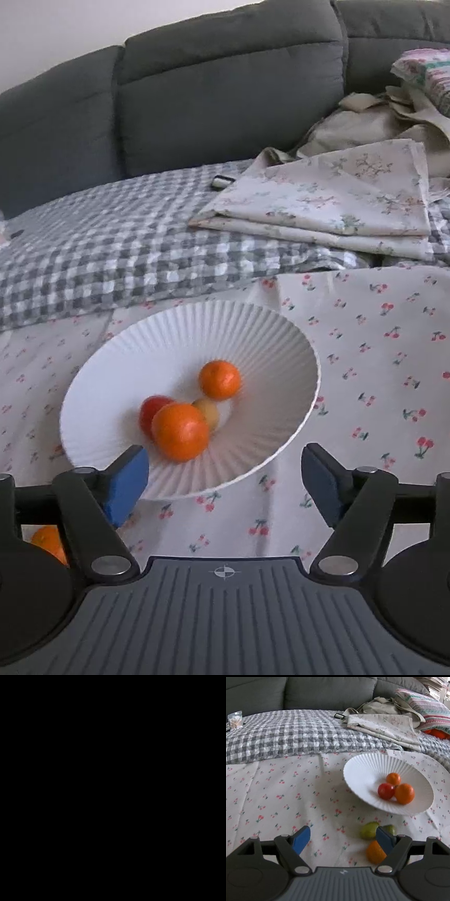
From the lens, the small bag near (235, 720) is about 431 millimetres away.
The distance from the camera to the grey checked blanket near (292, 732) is 408 millimetres.
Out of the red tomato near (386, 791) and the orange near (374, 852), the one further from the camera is the red tomato.
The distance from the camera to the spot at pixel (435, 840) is 74 millimetres.
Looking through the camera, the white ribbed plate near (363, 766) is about 340 millimetres away.
